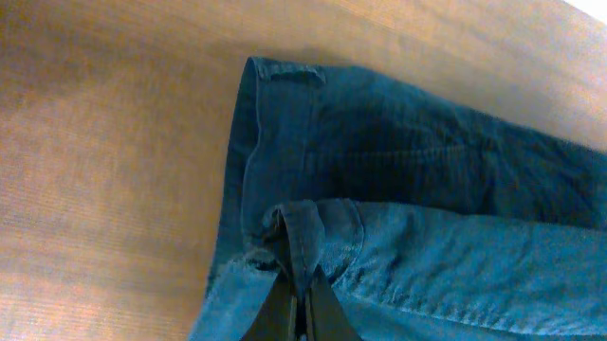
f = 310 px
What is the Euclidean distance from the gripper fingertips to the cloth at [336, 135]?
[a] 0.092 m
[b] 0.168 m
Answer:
b
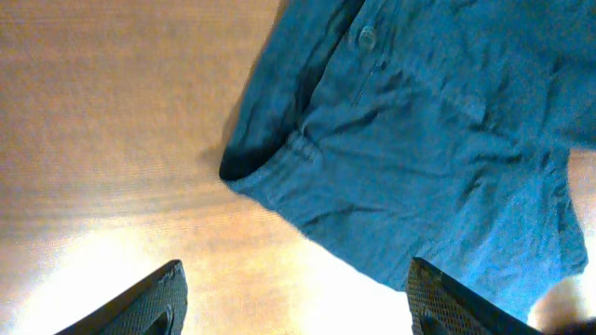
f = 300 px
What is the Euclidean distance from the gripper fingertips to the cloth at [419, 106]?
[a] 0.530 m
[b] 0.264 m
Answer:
b
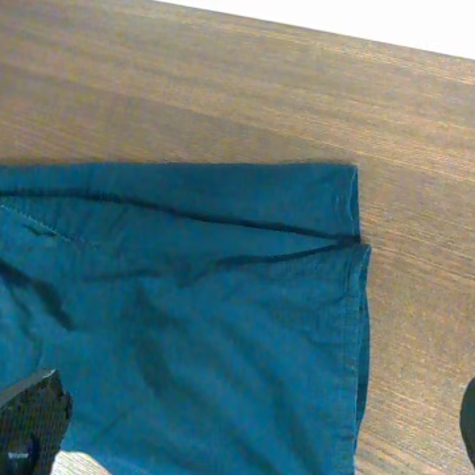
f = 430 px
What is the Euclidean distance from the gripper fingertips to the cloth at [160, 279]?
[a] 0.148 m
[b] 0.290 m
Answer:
b
